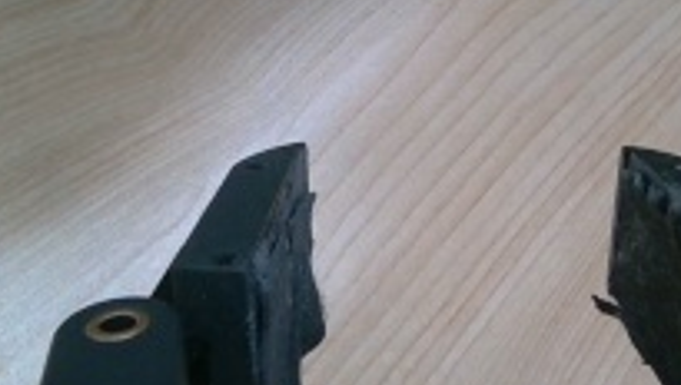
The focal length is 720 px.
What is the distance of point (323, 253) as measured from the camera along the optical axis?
189 millimetres

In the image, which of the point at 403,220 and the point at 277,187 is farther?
the point at 403,220

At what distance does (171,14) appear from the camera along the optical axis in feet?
0.676

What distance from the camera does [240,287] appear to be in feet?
0.237

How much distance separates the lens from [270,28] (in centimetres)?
21.4

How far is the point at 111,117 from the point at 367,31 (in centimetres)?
8.1

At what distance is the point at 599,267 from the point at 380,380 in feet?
0.260

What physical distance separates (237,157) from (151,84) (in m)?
0.030

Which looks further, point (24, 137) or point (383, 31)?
point (383, 31)

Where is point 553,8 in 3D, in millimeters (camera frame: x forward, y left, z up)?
(252, -76, 66)

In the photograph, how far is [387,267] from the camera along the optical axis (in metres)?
0.193

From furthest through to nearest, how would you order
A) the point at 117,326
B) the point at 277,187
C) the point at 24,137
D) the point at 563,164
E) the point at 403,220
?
the point at 563,164
the point at 403,220
the point at 24,137
the point at 277,187
the point at 117,326

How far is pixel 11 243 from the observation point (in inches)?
6.66

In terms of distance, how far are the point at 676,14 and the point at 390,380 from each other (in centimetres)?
18.8

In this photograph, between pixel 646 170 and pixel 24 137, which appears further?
pixel 24 137

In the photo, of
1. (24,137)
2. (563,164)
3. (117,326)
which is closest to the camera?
(117,326)

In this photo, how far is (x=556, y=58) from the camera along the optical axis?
0.243 m

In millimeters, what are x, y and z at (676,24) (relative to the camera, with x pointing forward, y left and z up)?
(268, -129, 65)

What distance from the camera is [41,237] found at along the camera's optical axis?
172mm

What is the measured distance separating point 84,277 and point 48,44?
0.209ft

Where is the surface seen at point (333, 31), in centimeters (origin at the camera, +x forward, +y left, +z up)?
(22.0, 0.2, 4.9)

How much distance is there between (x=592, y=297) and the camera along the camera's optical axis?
20.7 centimetres

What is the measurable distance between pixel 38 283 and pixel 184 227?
35 mm
